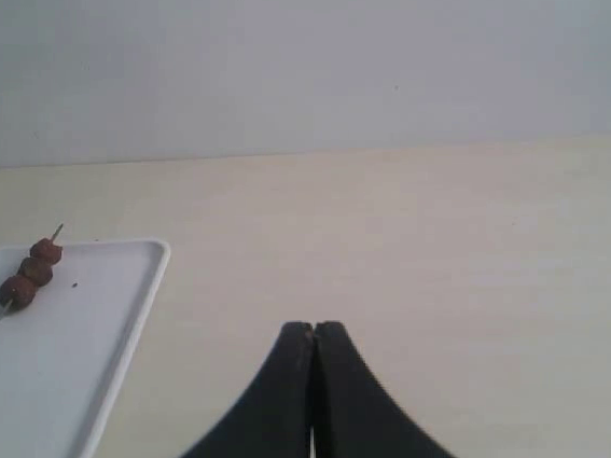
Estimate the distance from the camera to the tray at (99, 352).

405 millimetres

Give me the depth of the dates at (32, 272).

462 millimetres

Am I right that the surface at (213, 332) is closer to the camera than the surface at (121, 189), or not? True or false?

true

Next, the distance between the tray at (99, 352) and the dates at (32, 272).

113 millimetres

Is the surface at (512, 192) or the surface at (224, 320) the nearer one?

the surface at (224, 320)

